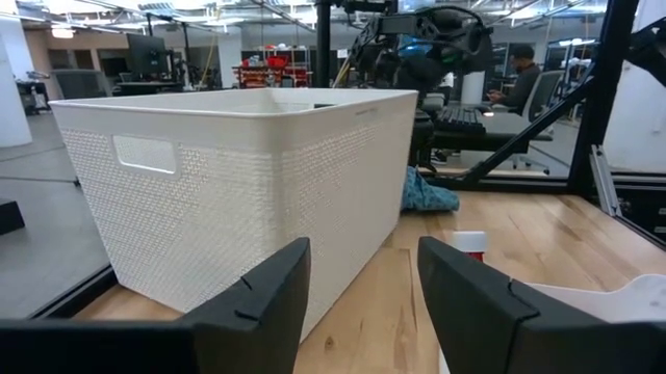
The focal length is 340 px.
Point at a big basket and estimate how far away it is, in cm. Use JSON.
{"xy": [240, 167], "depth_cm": 24.0}
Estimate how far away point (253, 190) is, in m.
0.245
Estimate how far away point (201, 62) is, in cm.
495.3
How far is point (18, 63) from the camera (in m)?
4.822
